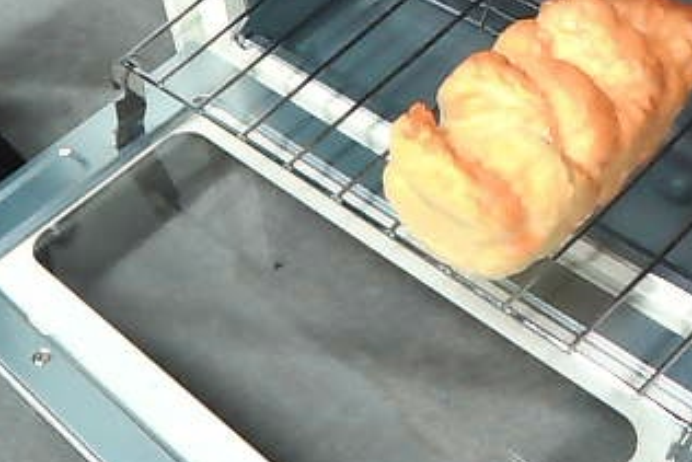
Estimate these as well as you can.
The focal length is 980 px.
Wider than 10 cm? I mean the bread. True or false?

False

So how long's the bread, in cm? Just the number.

10.4

